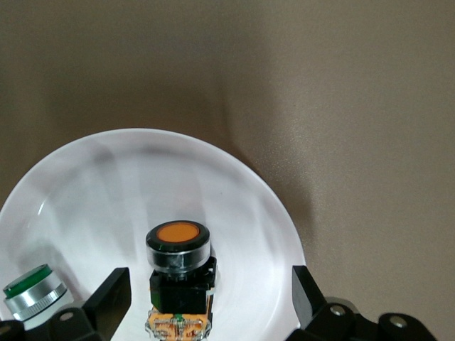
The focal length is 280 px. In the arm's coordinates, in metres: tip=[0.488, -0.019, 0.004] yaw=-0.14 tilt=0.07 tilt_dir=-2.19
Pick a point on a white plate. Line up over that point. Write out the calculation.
White plate: at (234, 199)
Going straight down, the gripper lands at: (211, 271)
Gap right in the image: about 0.014 m
Gap up in the image: about 0.041 m
Image right, in the arm's axes = (cos(yaw), sin(yaw)) = (cos(-0.14), sin(-0.14)) = (0.990, -0.140)
Image up, in the arm's axes = (-sin(yaw), cos(yaw)) = (0.140, 0.990)
Move = gap right * image right + gap up * image up = 0.014 * (0.990, -0.140) + 0.041 * (0.140, 0.990) = (0.020, 0.039) m
Goal = tip + move = (0.488, -0.019) + (0.020, 0.039) = (0.508, 0.020) m
Length of the move = sqrt(0.020^2 + 0.039^2) = 0.044 m
Lined up to begin with (within 0.02 m)? 0.044 >= 0.02, so no
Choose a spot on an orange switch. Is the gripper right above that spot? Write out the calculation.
Orange switch: at (178, 274)
Going straight down, the gripper lands at: (211, 271)
Gap right in the image: about -0.015 m
Gap up in the image: about 0.009 m
Image right, in the arm's axes = (cos(yaw), sin(yaw)) = (cos(-0.14), sin(-0.14)) = (0.990, -0.140)
Image up, in the arm's axes = (-sin(yaw), cos(yaw)) = (0.140, 0.990)
Move = gap right * image right + gap up * image up = -0.015 * (0.990, -0.140) + 0.009 * (0.140, 0.990) = (-0.014, 0.011) m
Goal = tip + move = (0.488, -0.019) + (-0.014, 0.011) = (0.474, -0.008) m
Length of the move = sqrt((-0.014)^2 + 0.011^2) = 0.018 m
Lined up (within 0.02 m)? 0.018 < 0.02, so yes
